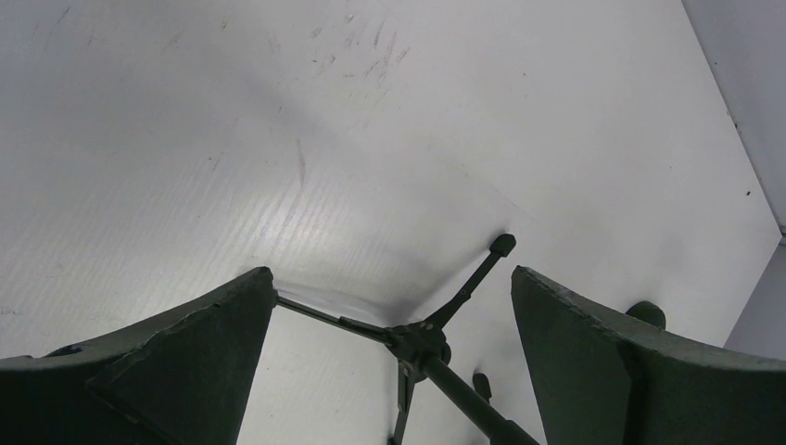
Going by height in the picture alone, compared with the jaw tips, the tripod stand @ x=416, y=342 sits lower.
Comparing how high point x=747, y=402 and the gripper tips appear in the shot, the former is lower.
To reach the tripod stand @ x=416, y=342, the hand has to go right.
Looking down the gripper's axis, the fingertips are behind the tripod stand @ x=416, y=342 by 4 centimetres.
